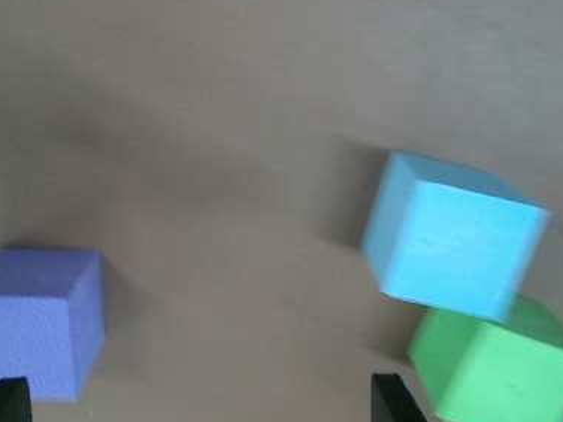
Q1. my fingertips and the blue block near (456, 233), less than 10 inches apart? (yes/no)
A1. yes

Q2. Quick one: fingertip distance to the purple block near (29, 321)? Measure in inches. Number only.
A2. 6.3

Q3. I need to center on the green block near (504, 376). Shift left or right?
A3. right

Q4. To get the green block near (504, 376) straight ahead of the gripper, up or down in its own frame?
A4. down

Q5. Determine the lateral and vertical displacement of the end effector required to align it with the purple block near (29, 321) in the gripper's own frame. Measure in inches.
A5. left 3.7 and down 1.1

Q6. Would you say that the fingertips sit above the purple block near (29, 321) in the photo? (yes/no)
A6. no

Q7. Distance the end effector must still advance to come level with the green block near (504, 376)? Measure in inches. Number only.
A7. 4.9

